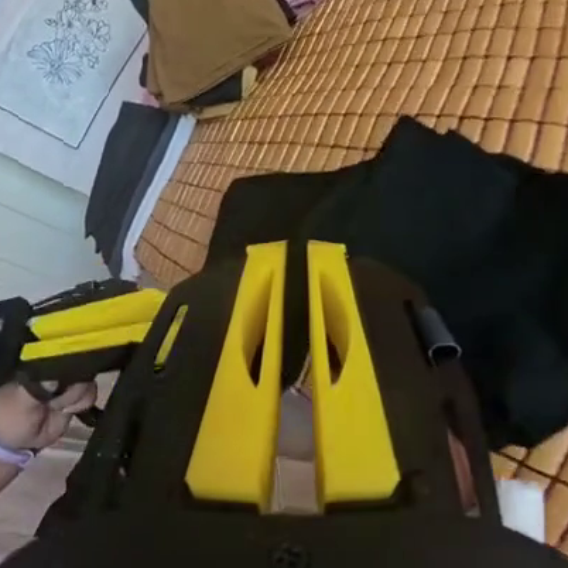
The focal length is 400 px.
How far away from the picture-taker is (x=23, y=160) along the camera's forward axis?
0.931m

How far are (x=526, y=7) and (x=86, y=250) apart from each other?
1.297 meters

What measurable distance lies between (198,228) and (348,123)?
0.272 meters

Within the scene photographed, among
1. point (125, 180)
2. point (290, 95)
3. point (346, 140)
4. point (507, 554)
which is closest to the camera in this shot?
point (507, 554)

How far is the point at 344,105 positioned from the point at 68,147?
2.955 feet

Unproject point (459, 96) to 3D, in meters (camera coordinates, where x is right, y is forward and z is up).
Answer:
(0.160, 0.314, 0.167)

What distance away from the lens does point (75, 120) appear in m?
0.968

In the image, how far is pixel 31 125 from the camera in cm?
90.8

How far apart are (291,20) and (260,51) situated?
0.238 ft

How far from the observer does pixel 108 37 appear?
0.923 m

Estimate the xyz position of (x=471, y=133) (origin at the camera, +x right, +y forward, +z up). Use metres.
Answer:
(0.157, 0.295, 0.124)

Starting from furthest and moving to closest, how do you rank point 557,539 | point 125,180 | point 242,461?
point 125,180 > point 557,539 > point 242,461

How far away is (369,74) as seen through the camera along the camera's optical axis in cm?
41.0

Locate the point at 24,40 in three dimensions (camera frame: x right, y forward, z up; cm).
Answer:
(-71.1, 81.2, 63.8)

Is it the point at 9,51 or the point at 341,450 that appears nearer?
the point at 341,450

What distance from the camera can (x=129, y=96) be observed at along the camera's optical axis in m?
1.017

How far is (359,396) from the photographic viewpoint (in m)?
0.074

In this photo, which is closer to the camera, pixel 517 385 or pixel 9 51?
pixel 517 385

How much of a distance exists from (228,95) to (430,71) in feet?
1.129

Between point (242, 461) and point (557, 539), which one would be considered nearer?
point (242, 461)

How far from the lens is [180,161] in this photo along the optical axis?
691mm

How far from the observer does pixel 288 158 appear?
46.1 centimetres
